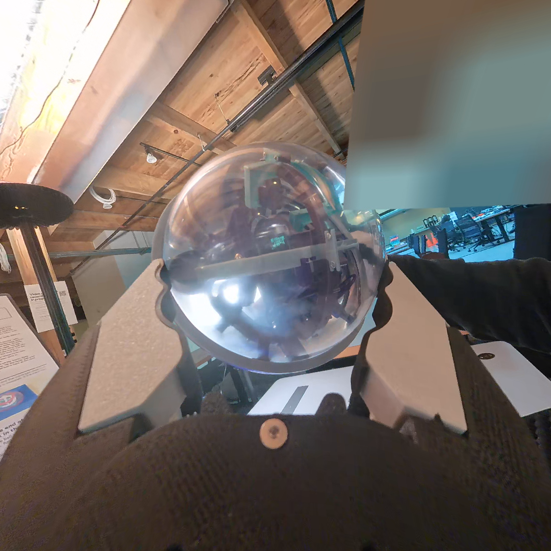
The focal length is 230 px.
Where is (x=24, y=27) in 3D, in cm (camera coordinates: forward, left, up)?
(109.8, 119.4, 117.6)

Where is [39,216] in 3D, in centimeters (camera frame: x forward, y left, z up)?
(120.7, 123.2, 30.6)

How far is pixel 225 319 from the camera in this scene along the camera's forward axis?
0.121 meters

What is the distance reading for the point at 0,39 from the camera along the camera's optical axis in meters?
1.104

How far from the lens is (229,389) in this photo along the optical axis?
3.022 m

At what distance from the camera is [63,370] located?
6.7cm

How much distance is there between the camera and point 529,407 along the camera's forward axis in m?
0.407

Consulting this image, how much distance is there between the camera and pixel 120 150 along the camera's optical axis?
9.748 ft

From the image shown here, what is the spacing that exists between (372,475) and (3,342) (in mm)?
627

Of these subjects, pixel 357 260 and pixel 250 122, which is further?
pixel 250 122

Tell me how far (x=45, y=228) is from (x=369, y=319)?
4.868 m

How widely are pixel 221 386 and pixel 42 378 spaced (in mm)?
3082

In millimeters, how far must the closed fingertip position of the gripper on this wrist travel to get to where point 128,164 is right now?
4039

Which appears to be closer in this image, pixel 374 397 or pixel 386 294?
pixel 374 397

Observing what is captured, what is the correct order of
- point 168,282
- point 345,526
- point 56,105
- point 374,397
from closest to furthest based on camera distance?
point 345,526
point 374,397
point 168,282
point 56,105

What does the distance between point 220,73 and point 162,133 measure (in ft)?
3.414

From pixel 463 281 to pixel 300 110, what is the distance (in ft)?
13.242

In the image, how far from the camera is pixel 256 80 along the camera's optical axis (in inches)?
108.28

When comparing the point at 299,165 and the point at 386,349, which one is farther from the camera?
the point at 299,165

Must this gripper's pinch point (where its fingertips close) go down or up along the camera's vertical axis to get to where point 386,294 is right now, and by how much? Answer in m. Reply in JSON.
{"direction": "down", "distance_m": 0.023}

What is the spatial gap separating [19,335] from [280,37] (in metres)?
3.246

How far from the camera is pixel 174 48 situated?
1221 millimetres

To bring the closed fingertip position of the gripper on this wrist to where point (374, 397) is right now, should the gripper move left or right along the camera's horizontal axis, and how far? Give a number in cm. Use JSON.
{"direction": "right", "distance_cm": 2.9}

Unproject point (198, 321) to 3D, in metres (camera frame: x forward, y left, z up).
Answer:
(0.124, 0.041, -0.025)

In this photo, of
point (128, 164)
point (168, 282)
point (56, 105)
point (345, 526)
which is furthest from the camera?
point (128, 164)

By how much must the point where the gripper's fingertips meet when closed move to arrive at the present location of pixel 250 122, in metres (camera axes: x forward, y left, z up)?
(3.213, 0.357, 2.211)

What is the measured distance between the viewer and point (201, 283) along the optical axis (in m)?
0.116
